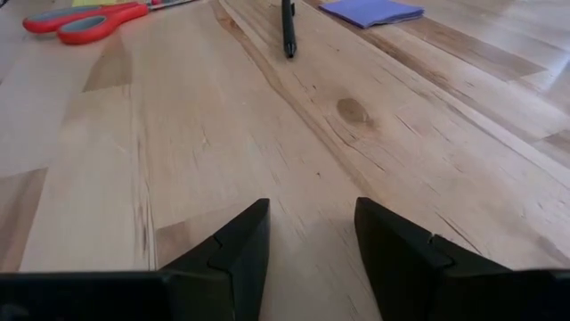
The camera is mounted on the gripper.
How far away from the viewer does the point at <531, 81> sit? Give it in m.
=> 0.187 m
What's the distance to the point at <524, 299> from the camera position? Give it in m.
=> 0.040 m
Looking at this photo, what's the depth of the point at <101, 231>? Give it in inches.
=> 4.3 in
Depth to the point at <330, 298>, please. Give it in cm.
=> 9.0 cm
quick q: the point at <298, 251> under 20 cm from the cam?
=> Yes
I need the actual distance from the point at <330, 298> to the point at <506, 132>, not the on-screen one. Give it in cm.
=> 12.9 cm
